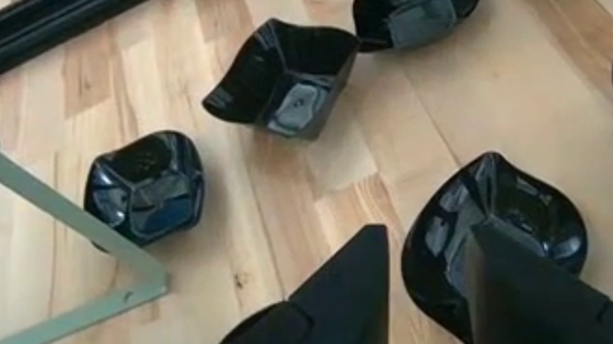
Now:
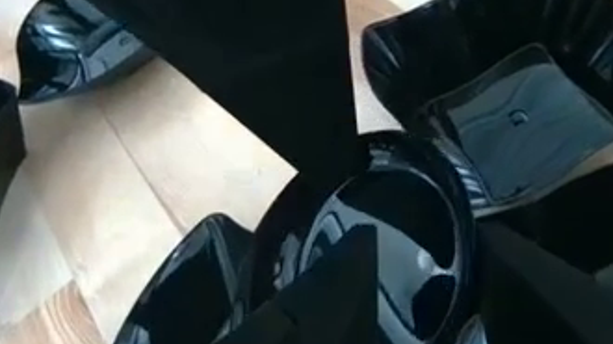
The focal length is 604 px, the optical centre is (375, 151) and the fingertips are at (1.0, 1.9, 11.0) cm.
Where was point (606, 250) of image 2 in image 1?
out of view
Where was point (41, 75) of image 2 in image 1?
[363, 32]
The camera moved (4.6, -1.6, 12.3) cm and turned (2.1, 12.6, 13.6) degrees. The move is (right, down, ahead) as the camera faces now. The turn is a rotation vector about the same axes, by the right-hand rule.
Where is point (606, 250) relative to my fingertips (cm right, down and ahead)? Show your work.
Same point in image 1: out of view, so can't triangulate
Depth by eye ≈ 18.5 cm
Right of the camera = (x - centre x) × depth / focal length = (606 - 375) × 18.5 / 604 = 7.1 cm
Down from the camera = (y - centre y) × depth / focal length = (250 - 151) × 18.5 / 604 = 3.0 cm
Offset = (right, down, depth) - fingertips = (7.1, 3.0, 18.5) - (1.0, 1.9, 11.0) = (6.1, 1.1, 7.5) cm
Between the fingers? no
